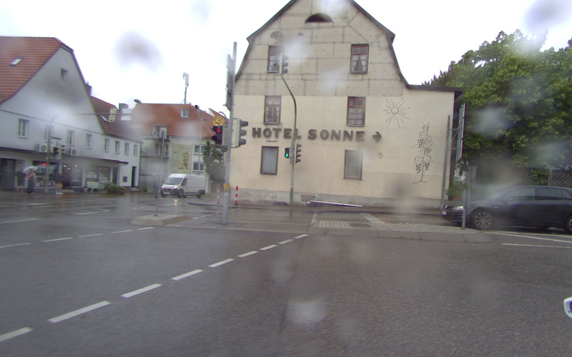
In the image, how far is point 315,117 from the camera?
18191 mm

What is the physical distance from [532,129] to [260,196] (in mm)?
17399

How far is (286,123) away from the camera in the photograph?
1850 centimetres

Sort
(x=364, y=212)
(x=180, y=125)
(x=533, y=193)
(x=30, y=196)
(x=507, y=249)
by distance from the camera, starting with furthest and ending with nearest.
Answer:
(x=180, y=125) > (x=30, y=196) > (x=364, y=212) > (x=533, y=193) > (x=507, y=249)

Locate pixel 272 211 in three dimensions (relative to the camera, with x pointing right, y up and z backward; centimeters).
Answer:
(-80, -194, -1842)

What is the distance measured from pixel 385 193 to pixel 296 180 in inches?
205

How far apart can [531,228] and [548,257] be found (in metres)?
3.84

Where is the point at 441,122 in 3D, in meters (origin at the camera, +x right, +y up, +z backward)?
(8.71, 3.03, -17.01)

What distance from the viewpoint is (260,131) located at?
18752 millimetres

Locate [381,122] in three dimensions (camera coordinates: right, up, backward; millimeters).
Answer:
(5502, 3138, -17565)

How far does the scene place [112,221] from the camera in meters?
8.74

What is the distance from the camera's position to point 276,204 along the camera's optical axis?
17701 mm

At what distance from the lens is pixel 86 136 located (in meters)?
29.2

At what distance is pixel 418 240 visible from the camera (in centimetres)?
696

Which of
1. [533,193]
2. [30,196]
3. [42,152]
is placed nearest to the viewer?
[533,193]

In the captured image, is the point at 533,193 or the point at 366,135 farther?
the point at 366,135

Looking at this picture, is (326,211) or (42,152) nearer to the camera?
(326,211)

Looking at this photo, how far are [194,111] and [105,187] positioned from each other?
25588 mm

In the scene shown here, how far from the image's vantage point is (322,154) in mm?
18089

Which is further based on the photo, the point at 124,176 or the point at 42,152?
the point at 124,176

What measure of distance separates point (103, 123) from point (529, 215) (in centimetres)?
3572

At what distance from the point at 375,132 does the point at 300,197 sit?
18.7 feet

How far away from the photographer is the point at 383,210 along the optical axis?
1548cm
